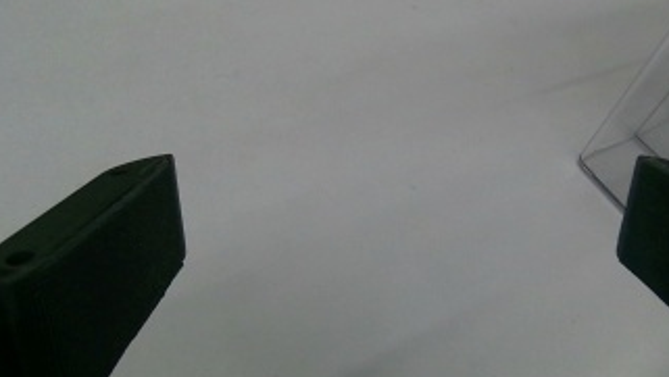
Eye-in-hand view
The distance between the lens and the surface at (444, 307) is 0.161 m.
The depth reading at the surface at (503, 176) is 0.197 m.
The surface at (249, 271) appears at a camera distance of 0.164 m.
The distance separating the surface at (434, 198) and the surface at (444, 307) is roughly 0.047 m.
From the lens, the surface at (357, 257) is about 0.170 m away.
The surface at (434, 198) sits 0.188 m from the camera.
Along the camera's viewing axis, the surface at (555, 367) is 0.150 m out.
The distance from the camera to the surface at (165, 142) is 0.195 m.
